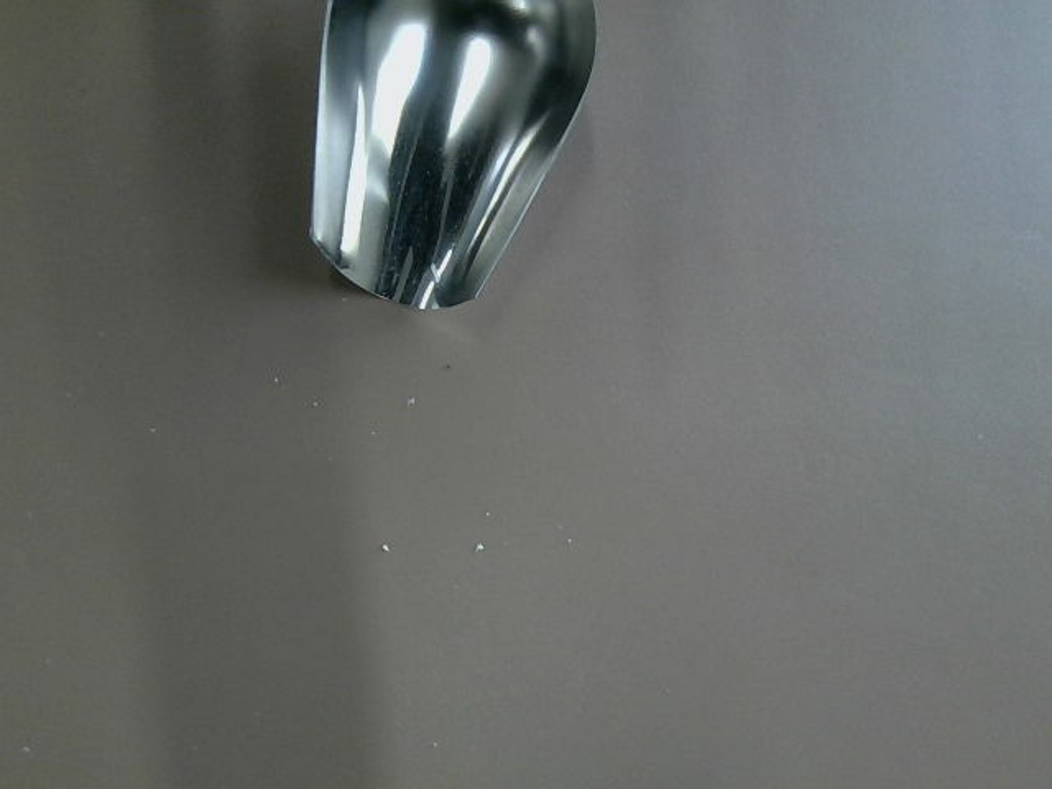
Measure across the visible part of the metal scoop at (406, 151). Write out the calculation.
Actual span ≈ 8.8 cm
Edge pixels: (315, 148), (554, 157)
Span in pixels = √((554 - 315)² + (157 - 148)²) = 239 px
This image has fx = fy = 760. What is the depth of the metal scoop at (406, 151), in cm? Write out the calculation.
Depth = focal length × actual span / span in pixels = 760 × 8.8 / 239 = 28.0 cm
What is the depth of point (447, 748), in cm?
32.5
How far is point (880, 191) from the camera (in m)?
0.320
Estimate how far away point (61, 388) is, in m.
0.309
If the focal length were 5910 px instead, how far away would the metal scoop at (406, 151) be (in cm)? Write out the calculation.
Depth = focal length × actual span / span in pixels = 5910 × 8.8 / 239 = 217.6 cm
